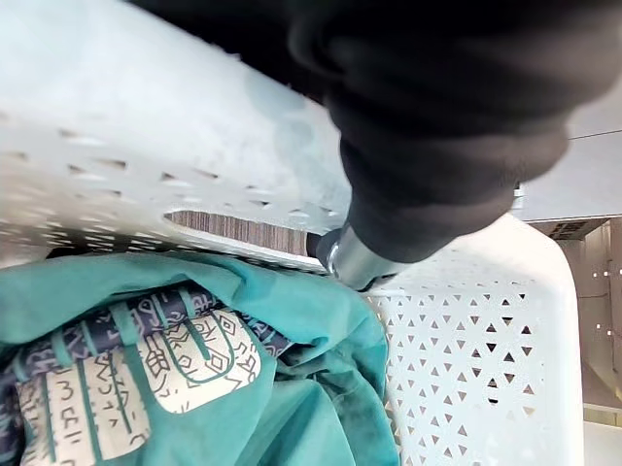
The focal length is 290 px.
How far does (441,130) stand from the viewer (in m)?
0.05

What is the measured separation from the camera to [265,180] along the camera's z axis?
7.1cm

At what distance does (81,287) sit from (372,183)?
0.11 meters

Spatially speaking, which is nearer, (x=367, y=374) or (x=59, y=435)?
(x=59, y=435)

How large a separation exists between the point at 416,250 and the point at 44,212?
0.12 m

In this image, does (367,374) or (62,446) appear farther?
(367,374)

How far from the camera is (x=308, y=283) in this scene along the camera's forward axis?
16.0 centimetres

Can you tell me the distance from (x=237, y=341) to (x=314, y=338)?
0.154ft

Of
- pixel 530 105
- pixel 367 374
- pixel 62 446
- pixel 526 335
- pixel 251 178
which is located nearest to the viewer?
pixel 530 105

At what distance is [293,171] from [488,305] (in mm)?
196

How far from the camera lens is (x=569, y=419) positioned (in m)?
0.18

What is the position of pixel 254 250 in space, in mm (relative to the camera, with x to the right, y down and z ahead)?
(-29, 3, 135)

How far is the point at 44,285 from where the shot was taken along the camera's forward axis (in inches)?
4.02

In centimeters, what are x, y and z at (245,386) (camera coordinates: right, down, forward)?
(-3.0, 6.1, 12.5)

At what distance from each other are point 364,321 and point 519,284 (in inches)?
3.93

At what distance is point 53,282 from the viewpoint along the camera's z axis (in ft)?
0.34

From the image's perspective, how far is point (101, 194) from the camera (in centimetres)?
8.1

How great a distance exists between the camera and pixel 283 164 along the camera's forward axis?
0.07 metres

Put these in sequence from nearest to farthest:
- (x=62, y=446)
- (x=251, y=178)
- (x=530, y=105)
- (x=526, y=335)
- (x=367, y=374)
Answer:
1. (x=530, y=105)
2. (x=251, y=178)
3. (x=62, y=446)
4. (x=526, y=335)
5. (x=367, y=374)

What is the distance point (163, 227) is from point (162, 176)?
48 millimetres

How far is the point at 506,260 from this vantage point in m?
0.14

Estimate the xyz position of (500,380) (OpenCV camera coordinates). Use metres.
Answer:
(0.125, 0.093, 0.200)
